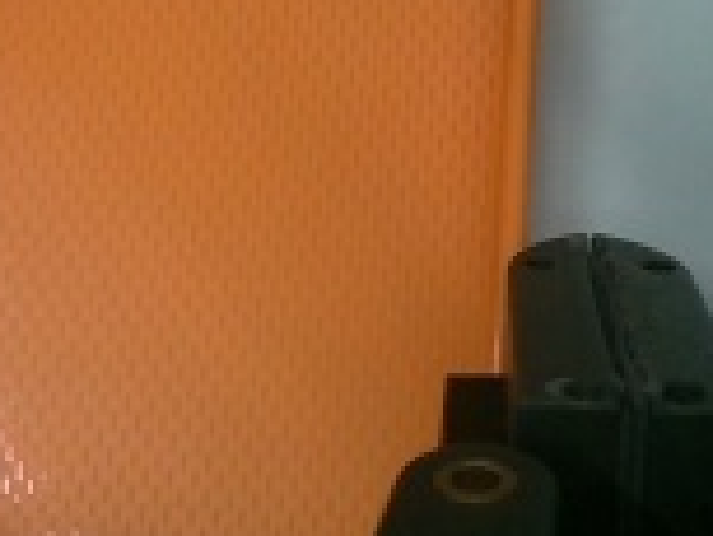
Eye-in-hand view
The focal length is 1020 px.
The orange case at 202,151 is how far from the camera?
(a) 3.5cm
(b) 12.4cm
(c) 6.6cm
(d) 1.9cm
Answer: (b) 12.4cm
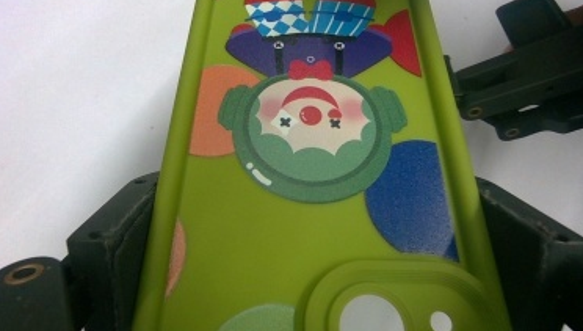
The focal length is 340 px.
The green phone case at 296,215 is how far from the camera?
(a) 3.5cm
(b) 7.0cm
Answer: (b) 7.0cm
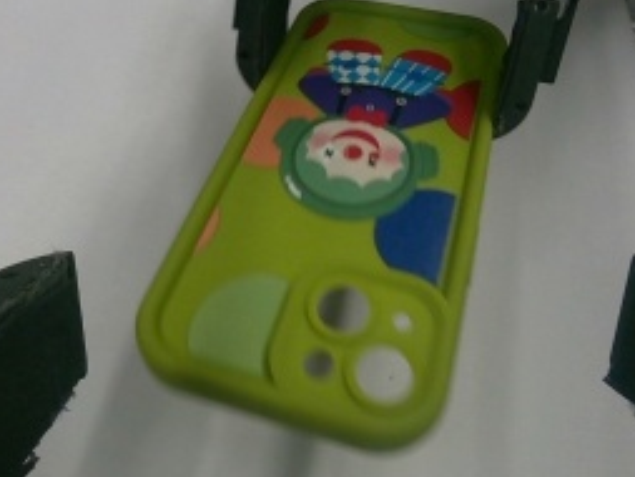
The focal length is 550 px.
The surface at 21,247 is how far from the camera?
(a) 104.5cm
(b) 24.0cm
(c) 50.1cm
(d) 11.5cm
Answer: (b) 24.0cm
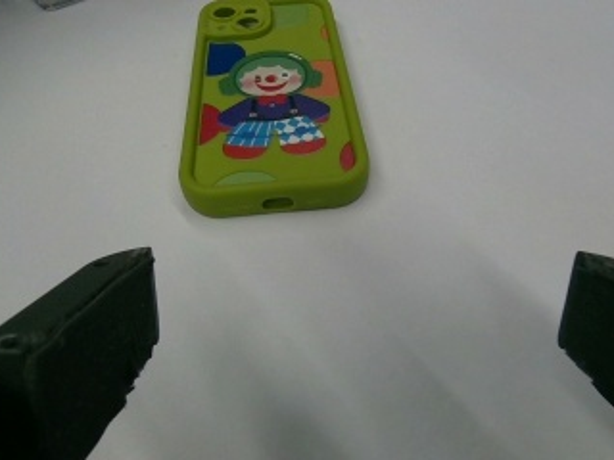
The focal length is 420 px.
The green clown-printed case at 271,106 is how far from the camera?
(a) 18.6cm
(b) 87.7cm
(c) 40.4cm
Answer: (a) 18.6cm
